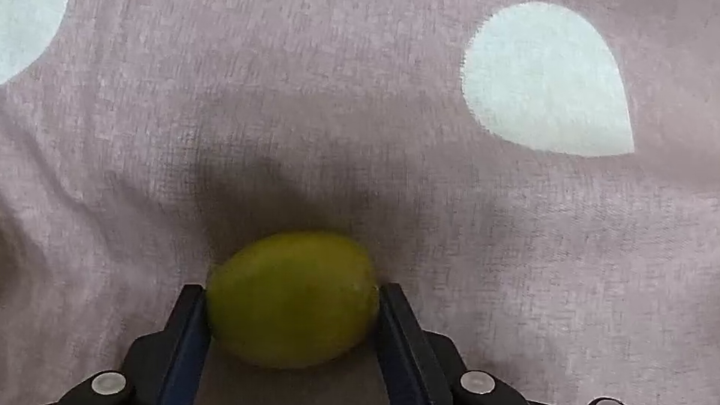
How far should the jaws open to grab the yellow-green fruit?
42 mm
